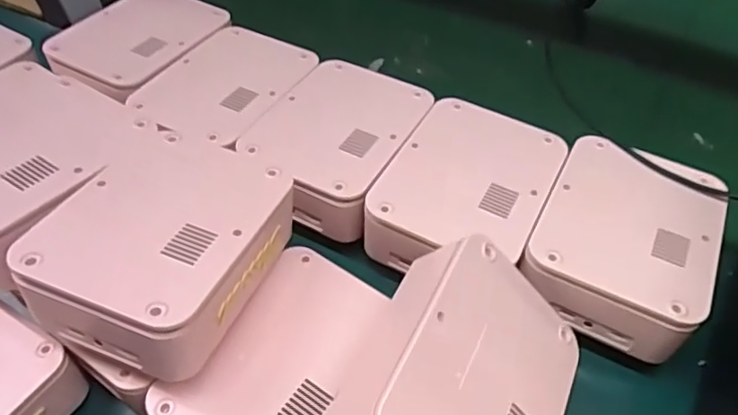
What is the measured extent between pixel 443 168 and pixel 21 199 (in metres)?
0.241

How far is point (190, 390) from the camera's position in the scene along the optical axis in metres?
0.305

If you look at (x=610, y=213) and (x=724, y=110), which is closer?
(x=610, y=213)

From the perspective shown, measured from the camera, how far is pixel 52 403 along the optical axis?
0.334 metres

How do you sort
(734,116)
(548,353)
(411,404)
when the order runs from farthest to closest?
(734,116)
(548,353)
(411,404)

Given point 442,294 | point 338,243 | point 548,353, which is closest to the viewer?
point 442,294

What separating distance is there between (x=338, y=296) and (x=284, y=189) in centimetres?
6.9

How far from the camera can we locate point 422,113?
1.360 feet

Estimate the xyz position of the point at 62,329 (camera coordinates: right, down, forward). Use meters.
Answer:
(-0.154, 0.061, 0.296)

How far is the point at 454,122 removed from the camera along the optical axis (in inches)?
16.08

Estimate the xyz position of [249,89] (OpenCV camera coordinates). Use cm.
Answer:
(-8.8, -8.7, 43.4)

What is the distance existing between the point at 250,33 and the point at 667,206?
33.8cm

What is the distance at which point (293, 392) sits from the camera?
12.00 inches

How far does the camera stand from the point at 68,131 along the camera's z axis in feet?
1.126

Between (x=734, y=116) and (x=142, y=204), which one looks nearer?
(x=142, y=204)

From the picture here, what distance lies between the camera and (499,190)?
368 millimetres

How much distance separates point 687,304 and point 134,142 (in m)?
0.322

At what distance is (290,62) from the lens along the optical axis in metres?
0.458

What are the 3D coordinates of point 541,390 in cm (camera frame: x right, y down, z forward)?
(8.9, 9.4, 30.3)

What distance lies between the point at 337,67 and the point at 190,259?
0.226 metres

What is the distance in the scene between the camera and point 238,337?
32.1 centimetres

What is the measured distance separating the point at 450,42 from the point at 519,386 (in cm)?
35.7

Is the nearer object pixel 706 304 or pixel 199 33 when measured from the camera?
pixel 706 304
